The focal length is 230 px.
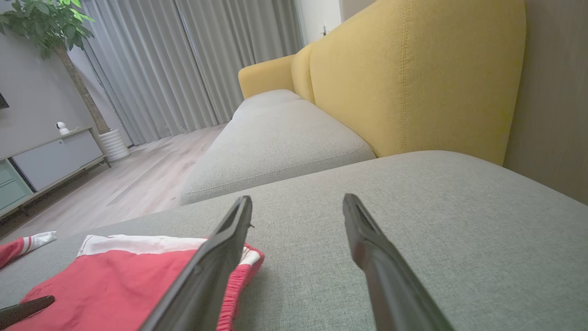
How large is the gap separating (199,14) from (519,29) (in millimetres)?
3696

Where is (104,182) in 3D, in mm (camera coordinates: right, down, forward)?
(-1824, -13, 2117)

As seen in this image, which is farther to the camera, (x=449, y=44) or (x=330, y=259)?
(x=449, y=44)

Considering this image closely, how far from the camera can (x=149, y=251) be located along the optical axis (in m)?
0.260

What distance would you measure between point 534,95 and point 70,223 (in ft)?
7.475

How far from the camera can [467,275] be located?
18.4 cm

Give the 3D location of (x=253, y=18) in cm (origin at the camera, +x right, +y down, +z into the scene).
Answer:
(-56.3, -229.6, 308.3)

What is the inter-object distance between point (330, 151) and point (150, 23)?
3781 mm

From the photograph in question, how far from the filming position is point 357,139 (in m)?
0.638

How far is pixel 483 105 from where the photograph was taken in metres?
0.488

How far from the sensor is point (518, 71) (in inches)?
18.17

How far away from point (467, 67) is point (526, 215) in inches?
14.52

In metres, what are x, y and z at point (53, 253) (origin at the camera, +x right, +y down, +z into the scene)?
(-0.412, 0.119, 0.366)

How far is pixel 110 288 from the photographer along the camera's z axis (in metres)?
0.228

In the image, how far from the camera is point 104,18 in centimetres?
287.7

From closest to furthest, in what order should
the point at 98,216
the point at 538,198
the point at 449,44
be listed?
the point at 538,198 → the point at 449,44 → the point at 98,216

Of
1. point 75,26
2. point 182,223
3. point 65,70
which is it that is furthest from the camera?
point 65,70

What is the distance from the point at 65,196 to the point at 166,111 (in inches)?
75.49

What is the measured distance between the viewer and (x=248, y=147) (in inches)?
27.46

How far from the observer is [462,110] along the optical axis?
1.604 ft

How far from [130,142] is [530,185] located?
4.475 meters

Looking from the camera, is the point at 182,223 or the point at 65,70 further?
the point at 65,70

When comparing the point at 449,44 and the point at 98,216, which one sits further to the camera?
the point at 98,216
